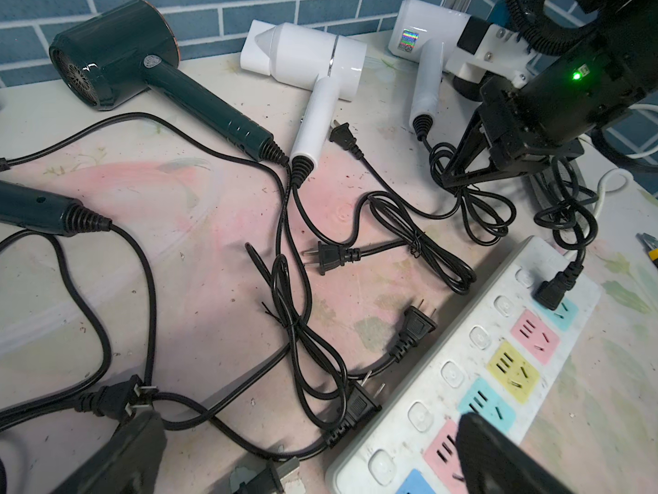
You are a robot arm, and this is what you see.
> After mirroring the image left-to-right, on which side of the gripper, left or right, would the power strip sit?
left
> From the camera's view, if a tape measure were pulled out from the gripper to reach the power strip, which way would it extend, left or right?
right
